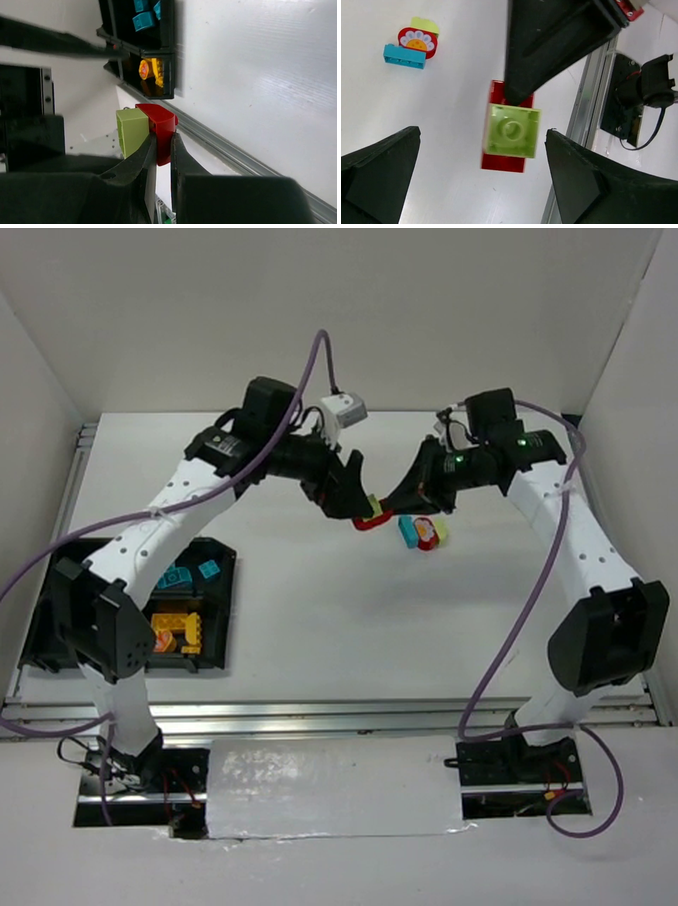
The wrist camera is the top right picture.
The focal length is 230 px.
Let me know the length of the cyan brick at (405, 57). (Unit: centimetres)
6.4
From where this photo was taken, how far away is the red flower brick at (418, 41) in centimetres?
38.2
